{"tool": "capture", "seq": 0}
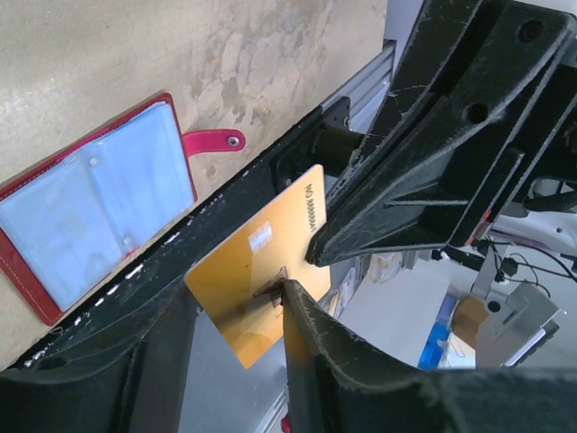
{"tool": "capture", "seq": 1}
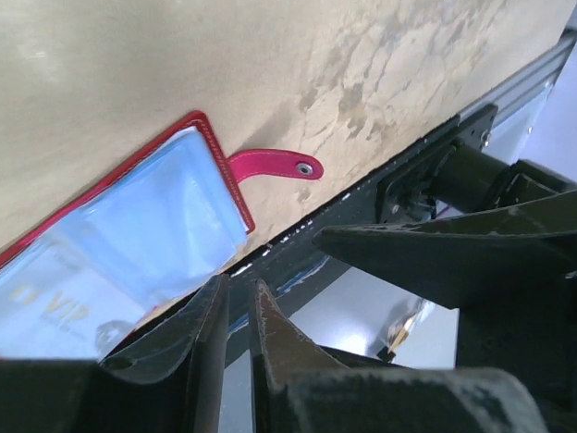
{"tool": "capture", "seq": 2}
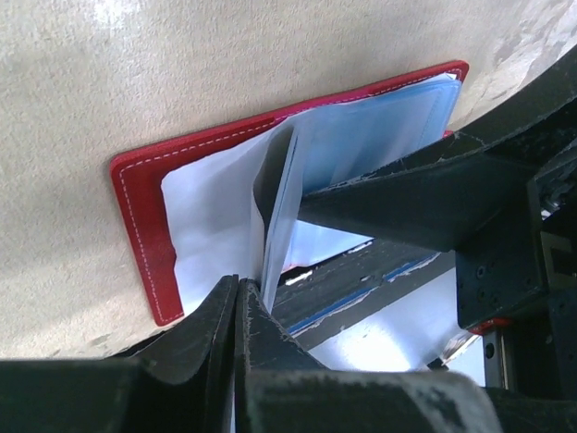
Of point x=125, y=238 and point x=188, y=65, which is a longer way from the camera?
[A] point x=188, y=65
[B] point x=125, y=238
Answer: B
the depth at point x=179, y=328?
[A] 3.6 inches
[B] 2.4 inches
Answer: A
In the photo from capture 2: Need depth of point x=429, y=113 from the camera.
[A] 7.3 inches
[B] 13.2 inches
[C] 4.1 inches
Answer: A
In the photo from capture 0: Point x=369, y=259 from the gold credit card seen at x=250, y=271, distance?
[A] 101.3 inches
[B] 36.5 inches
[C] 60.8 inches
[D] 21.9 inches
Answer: B
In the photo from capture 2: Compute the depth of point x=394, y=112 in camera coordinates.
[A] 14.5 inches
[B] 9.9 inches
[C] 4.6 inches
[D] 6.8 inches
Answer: D
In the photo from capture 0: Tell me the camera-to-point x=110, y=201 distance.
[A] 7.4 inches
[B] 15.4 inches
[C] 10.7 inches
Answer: C
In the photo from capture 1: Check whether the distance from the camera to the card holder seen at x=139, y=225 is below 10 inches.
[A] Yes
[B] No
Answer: A
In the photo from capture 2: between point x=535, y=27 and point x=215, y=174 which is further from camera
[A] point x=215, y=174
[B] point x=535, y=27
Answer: B
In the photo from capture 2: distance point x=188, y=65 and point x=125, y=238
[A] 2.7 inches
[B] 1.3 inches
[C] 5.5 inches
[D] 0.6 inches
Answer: A
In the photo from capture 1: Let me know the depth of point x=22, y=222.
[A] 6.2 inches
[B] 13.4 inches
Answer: A
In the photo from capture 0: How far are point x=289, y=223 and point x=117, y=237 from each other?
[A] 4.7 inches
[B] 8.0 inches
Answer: B
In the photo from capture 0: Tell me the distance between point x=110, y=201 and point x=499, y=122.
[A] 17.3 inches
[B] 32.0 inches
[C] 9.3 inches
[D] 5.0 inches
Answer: C
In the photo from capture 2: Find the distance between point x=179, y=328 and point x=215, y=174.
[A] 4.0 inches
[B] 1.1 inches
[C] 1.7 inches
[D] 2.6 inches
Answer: D
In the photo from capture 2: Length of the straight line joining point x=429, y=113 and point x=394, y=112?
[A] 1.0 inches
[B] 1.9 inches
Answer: A
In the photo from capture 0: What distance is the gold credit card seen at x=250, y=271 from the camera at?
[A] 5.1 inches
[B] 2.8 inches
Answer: A
